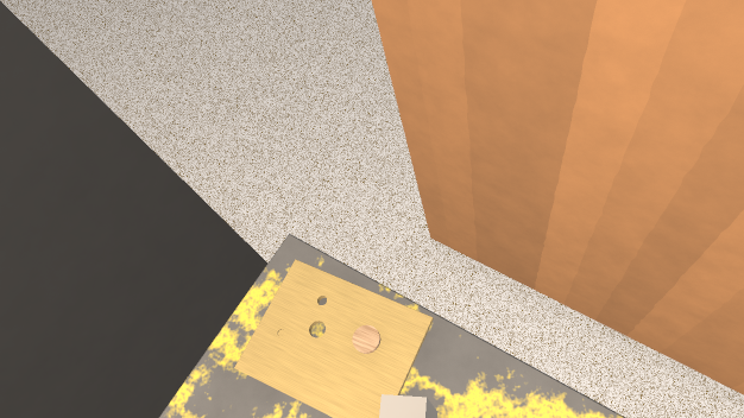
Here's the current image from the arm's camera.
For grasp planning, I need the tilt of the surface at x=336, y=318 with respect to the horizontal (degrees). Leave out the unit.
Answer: 0
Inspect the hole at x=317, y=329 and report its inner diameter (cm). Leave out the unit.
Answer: 2
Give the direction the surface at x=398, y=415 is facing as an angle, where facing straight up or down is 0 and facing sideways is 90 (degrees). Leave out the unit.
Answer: 0
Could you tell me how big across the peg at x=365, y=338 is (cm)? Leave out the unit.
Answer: 3
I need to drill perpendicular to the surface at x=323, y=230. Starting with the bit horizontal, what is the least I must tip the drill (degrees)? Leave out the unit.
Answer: 90
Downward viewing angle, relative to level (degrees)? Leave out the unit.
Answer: 62
